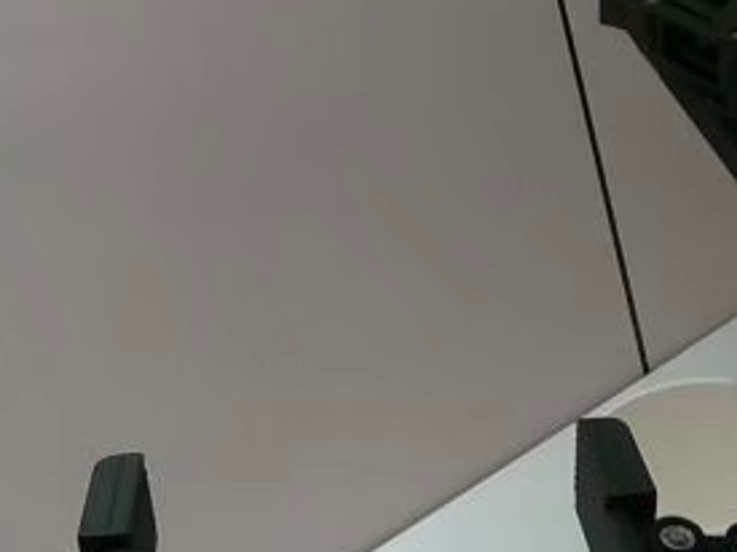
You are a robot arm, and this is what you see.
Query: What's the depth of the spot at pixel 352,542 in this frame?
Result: 56.5 centimetres from the camera.
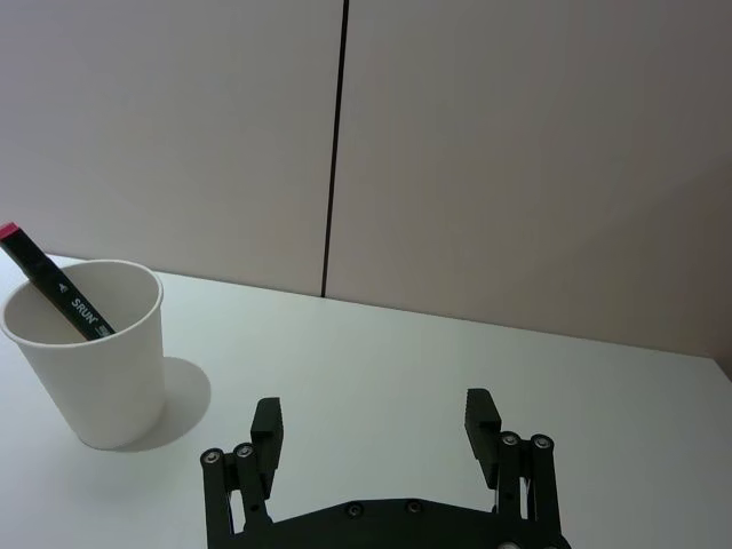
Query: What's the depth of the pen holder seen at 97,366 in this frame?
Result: 26.4 centimetres from the camera.
